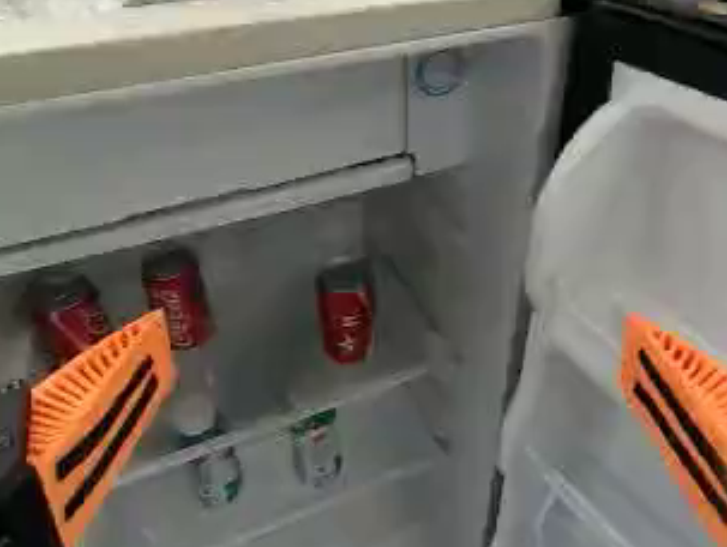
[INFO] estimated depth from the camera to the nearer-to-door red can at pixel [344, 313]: 57.3 cm.
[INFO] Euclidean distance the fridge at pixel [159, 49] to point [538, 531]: 42.1 cm.
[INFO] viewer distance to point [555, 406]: 39.6 cm.
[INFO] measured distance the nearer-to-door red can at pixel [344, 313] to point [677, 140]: 35.6 cm.
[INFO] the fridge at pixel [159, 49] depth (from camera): 24.8 cm.
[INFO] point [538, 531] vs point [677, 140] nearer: Point [677, 140].
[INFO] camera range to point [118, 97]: 25.9 cm.
